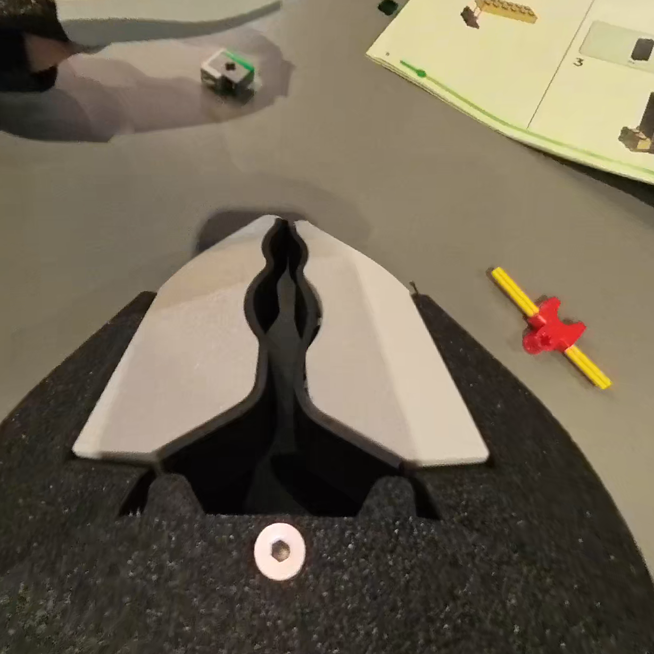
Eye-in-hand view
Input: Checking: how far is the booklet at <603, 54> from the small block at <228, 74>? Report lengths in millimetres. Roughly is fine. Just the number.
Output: 195
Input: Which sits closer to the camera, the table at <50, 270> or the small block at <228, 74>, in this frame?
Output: table
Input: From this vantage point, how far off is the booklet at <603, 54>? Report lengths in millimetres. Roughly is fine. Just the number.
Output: 217
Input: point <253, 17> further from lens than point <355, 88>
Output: Nope.
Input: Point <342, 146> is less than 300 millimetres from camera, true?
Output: Yep.
